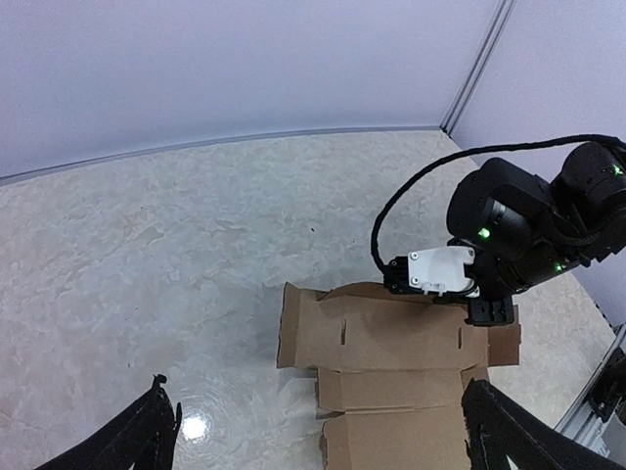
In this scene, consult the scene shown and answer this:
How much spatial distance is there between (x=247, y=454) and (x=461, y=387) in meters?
0.28

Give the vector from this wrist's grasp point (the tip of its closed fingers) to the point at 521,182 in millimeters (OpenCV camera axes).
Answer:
(158, -91, 135)

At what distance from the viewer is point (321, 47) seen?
23.30 inches

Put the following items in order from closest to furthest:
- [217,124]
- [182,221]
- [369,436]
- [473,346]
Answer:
[369,436]
[473,346]
[182,221]
[217,124]

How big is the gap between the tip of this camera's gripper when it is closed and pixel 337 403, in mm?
291

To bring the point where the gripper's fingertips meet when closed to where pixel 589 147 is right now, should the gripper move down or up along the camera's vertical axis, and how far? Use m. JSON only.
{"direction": "up", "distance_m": 0.125}

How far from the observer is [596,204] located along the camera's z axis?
206 millimetres

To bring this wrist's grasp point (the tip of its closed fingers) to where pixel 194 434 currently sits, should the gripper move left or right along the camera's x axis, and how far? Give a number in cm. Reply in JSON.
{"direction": "left", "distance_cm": 12.5}

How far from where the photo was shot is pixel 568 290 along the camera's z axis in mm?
583

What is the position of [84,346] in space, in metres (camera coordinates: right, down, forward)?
(-0.265, 0.127, 0.324)

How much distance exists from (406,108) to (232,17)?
0.51 m

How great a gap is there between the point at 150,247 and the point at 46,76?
32.6cm

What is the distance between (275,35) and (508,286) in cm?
52.9

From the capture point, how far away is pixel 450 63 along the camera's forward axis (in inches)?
29.96

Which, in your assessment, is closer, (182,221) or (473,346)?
(473,346)

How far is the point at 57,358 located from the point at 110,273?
0.13 meters

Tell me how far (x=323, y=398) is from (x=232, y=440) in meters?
0.11

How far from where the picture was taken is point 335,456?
31.6 centimetres

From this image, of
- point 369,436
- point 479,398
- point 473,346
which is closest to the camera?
point 479,398

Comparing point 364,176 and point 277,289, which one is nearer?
point 277,289

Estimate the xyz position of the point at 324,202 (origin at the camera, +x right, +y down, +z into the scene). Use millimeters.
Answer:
(17, -56, 576)

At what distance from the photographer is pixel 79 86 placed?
0.43 meters

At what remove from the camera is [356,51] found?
63.0cm

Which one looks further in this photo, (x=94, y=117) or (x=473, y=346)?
(x=94, y=117)

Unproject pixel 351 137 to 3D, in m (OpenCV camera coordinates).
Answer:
(0.083, -0.216, 0.741)

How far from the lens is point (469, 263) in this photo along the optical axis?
12.67 inches

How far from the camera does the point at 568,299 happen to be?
567 millimetres
